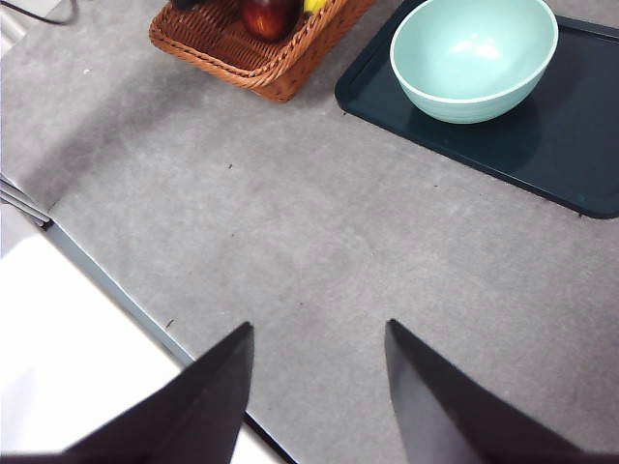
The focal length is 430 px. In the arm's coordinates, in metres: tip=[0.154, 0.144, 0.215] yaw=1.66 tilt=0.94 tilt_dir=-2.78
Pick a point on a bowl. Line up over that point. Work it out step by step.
Bowl: pixel (474, 53)
Going straight down, the gripper lands at: (417, 419)
Error right in the picture ≈ 0.081 m
Error up in the picture ≈ 0.293 m
Picture right, in the arm's axes = (cos(yaw), sin(yaw)) = (cos(1.66), sin(1.66)) = (-0.089, 0.996)
Picture up, in the arm's axes = (-sin(yaw), cos(yaw)) = (-0.996, -0.089)
Move = error right × picture right + error up × picture up = 0.081 × (-0.089, 0.996) + 0.293 × (-0.996, -0.089) = (-0.299, 0.055) m
New position = tip + move = (0.154, 0.144) + (-0.299, 0.055) = (-0.145, 0.199) m
Distance to move = √((-0.299)² + 0.055²) = 0.304 m
Lined up before the move (within 0.02 m)? 0.304 ≥ 0.02, so no
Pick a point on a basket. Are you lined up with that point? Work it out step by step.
Basket: pixel (251, 53)
Going straight down, the gripper lands at: (417, 419)
Error right in the picture ≈ -0.138 m
Error up in the picture ≈ 0.371 m
Picture right, in the arm's axes = (cos(yaw), sin(yaw)) = (cos(1.66), sin(1.66)) = (-0.089, 0.996)
Picture up, in the arm's axes = (-sin(yaw), cos(yaw)) = (-0.996, -0.089)
Move = error right × picture right + error up × picture up = -0.138 × (-0.089, 0.996) + 0.371 × (-0.996, -0.089) = (-0.357, -0.170) m
New position = tip + move = (0.154, 0.144) + (-0.357, -0.170) = (-0.203, -0.026) m
Distance to move = √((-0.357)² + (-0.170)²) = 0.395 m
Lined up (within 0.02 m)? 0.395 ≥ 0.02, so no
